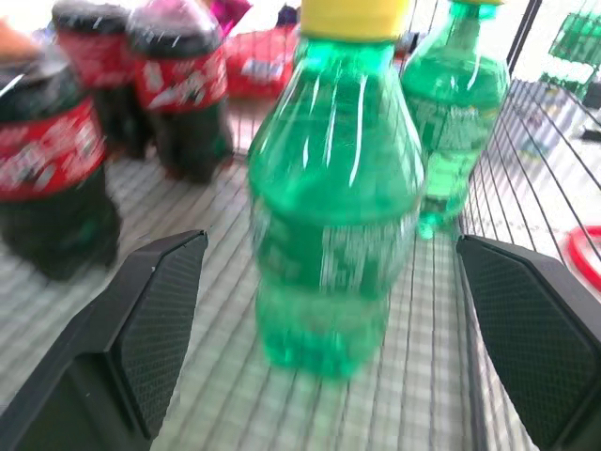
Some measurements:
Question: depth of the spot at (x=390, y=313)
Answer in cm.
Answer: Approx. 21.8 centimetres.

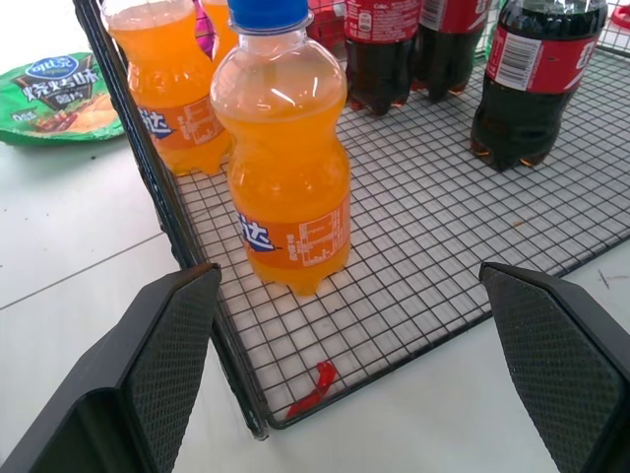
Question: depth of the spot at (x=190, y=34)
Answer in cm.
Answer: Approx. 25.0 centimetres.

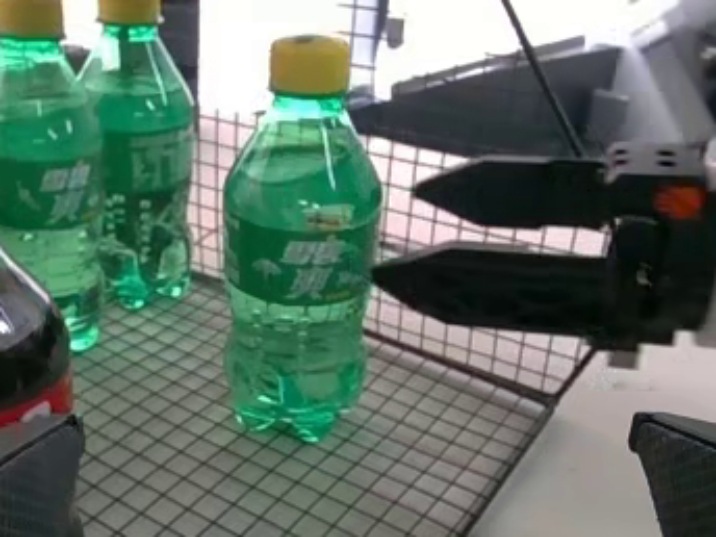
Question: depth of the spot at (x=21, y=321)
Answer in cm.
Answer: Approx. 20.0 centimetres.

